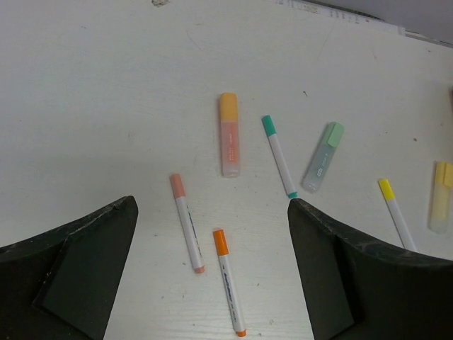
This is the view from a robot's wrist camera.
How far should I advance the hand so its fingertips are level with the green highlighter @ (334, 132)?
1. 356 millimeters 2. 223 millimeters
2
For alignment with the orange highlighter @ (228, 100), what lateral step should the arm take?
14 millimeters right
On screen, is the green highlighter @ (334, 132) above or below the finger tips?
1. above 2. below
1
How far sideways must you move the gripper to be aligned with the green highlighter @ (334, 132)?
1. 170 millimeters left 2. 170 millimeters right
2
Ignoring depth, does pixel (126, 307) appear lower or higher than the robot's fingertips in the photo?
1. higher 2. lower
2
